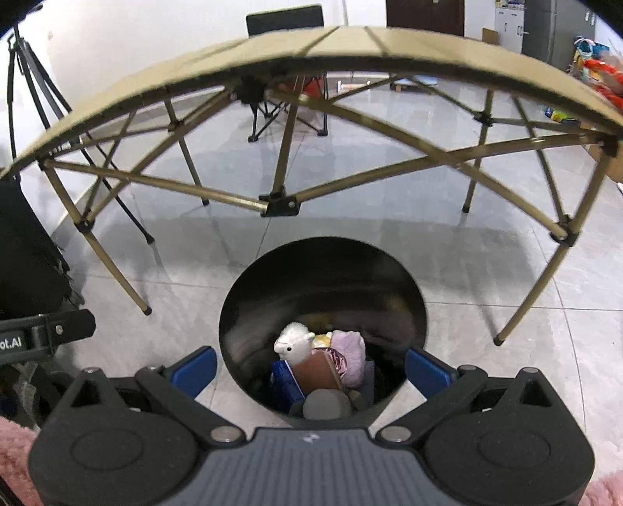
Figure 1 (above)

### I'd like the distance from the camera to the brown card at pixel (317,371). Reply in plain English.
It's roughly 41.3 centimetres from the lens.

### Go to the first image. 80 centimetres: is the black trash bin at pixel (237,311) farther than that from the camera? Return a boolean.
False

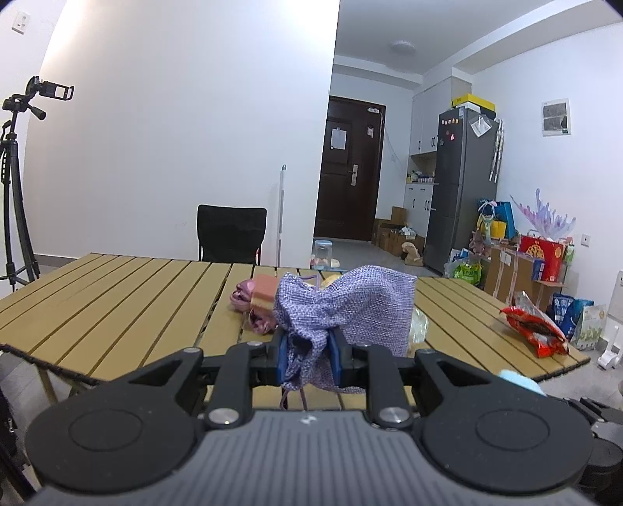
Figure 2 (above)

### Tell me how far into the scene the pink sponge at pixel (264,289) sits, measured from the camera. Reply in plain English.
The depth is 41.3 centimetres.

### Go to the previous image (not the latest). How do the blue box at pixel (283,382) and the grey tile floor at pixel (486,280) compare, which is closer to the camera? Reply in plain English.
The blue box is in front.

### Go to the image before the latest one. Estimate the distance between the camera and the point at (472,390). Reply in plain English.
7.0 centimetres.

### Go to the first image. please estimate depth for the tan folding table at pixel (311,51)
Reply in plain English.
Close to 16.0 centimetres.

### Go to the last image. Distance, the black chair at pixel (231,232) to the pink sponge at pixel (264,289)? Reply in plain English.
I get 111.9 centimetres.

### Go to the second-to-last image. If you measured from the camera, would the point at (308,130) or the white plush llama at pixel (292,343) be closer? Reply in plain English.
It looks like the white plush llama at pixel (292,343) is nearer.

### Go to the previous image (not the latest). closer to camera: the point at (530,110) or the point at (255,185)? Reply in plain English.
The point at (255,185), I think.

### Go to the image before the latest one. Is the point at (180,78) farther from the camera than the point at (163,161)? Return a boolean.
False

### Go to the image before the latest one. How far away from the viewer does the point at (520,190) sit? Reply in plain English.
82.5 centimetres or so.

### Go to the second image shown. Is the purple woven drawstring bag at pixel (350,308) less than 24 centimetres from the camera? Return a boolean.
True

